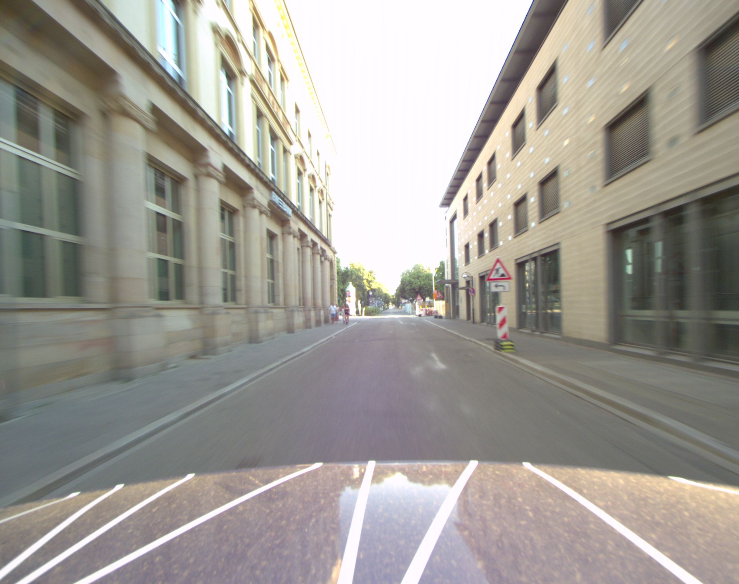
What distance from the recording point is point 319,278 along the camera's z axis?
76.6 ft

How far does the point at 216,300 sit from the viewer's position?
31.5ft

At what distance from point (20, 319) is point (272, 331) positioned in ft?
29.5

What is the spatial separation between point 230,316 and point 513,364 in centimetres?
965

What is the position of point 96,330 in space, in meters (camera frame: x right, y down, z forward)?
(-5.50, 0.78, 6.10)

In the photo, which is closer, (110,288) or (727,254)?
(110,288)

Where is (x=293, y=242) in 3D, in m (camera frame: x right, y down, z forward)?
(-4.40, -2.83, 17.81)

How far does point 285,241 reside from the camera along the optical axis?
17010mm

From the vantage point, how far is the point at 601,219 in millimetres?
8301

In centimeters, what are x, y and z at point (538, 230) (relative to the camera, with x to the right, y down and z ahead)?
(654, -235, 1181)

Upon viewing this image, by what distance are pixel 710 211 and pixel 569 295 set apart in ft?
14.5

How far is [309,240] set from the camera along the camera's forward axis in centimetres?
2080

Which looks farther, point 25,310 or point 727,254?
point 727,254

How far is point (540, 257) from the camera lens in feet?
38.3

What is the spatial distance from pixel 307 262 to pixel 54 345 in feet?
51.3

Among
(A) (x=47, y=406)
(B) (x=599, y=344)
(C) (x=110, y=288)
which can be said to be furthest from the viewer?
(B) (x=599, y=344)

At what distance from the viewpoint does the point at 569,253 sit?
384 inches

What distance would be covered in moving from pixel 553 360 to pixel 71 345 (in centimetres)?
1068

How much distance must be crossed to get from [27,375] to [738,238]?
14713 millimetres

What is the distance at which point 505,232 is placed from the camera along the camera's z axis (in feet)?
50.1

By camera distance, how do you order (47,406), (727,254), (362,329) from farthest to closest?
1. (362,329)
2. (727,254)
3. (47,406)

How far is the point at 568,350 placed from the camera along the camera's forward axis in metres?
9.26

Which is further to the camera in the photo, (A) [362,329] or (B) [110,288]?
(A) [362,329]
